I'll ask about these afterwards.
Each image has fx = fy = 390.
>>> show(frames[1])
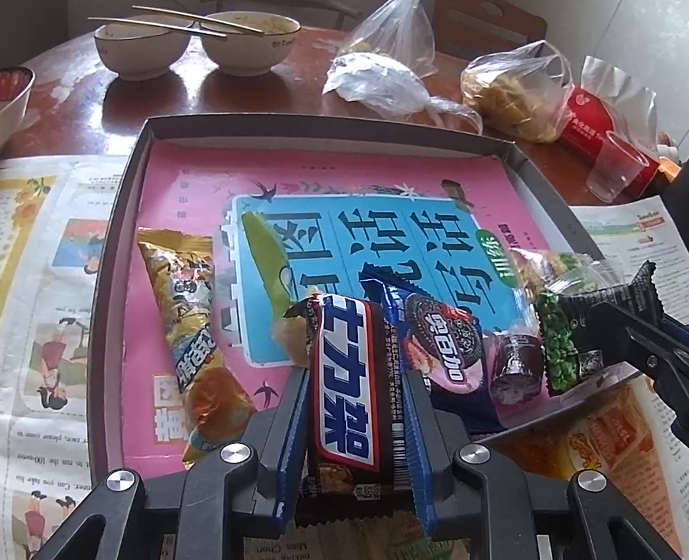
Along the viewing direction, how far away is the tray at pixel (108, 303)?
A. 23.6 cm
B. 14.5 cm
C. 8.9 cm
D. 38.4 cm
B
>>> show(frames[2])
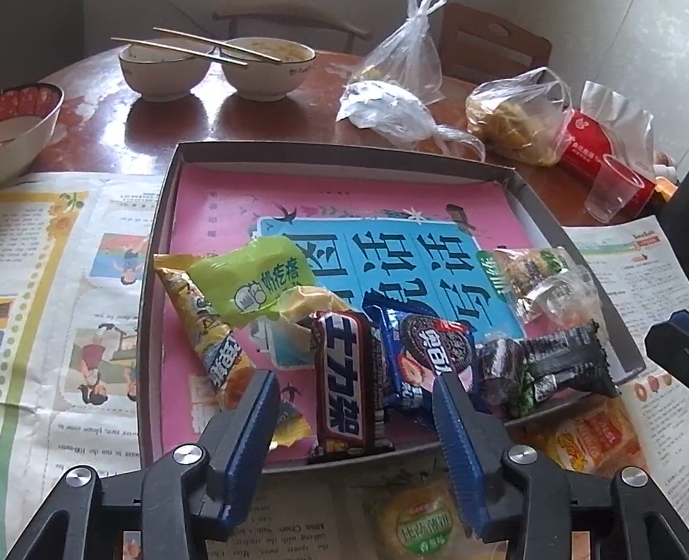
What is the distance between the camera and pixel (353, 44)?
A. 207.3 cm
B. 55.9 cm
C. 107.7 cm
C
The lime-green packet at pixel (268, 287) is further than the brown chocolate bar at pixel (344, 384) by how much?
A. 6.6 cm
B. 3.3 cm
B
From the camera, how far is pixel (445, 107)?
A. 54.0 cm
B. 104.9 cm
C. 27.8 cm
A
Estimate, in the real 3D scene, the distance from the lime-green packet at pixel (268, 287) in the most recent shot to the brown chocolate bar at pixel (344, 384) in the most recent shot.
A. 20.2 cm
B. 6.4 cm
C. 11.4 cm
B
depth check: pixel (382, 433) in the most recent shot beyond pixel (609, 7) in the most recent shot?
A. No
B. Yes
A
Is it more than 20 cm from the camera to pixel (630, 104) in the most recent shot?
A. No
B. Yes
B
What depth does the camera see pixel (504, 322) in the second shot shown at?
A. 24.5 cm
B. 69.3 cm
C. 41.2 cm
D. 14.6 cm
A
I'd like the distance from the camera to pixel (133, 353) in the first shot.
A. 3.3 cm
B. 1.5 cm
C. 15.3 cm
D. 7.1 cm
C
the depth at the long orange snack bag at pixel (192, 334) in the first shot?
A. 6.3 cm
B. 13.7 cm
B
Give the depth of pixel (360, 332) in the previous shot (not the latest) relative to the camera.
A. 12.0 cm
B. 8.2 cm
A
